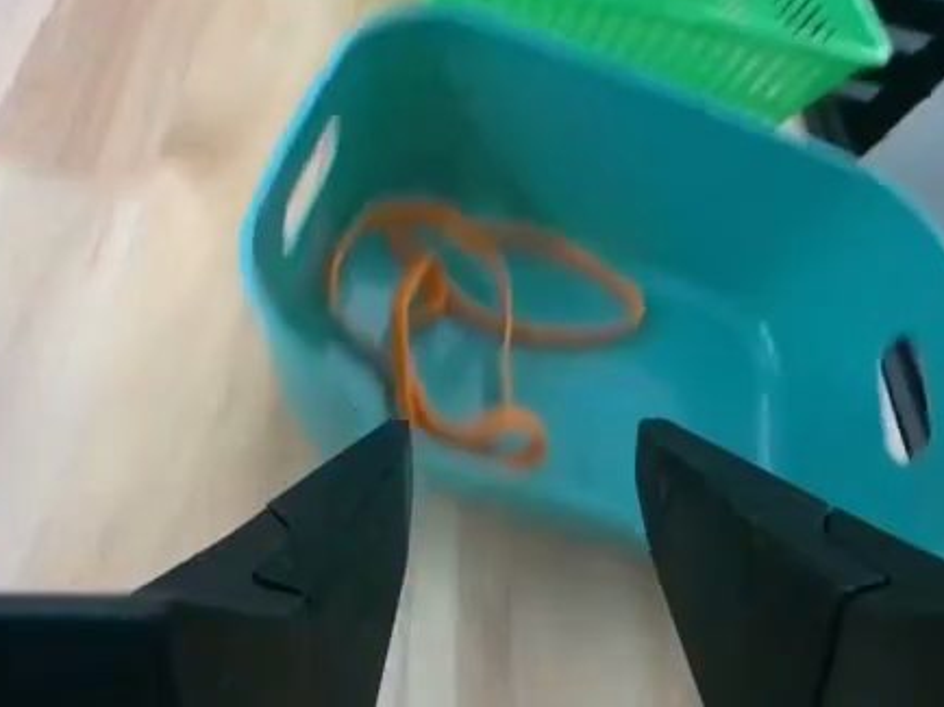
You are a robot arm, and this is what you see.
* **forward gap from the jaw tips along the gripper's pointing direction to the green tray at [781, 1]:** 190 mm
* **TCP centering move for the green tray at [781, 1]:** 107 mm right / 79 mm up
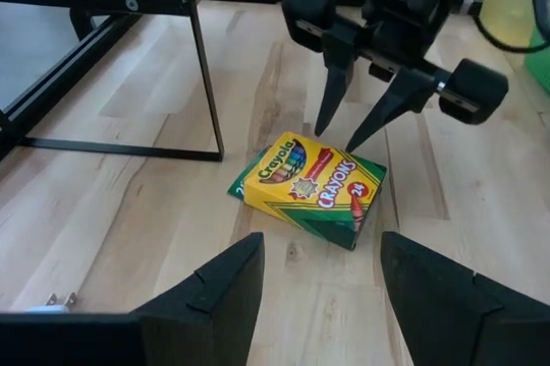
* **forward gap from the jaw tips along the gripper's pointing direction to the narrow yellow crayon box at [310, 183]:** 149 mm
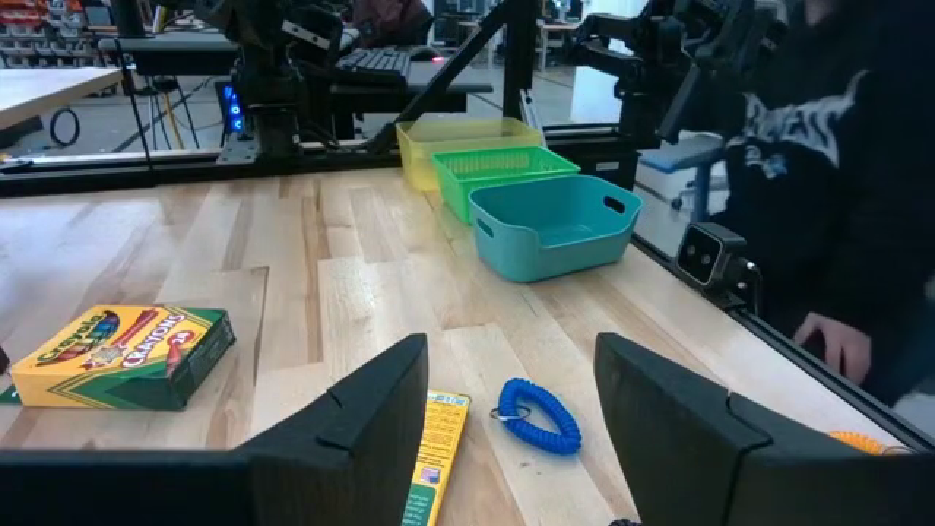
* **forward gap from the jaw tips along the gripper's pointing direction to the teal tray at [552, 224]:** 393 mm
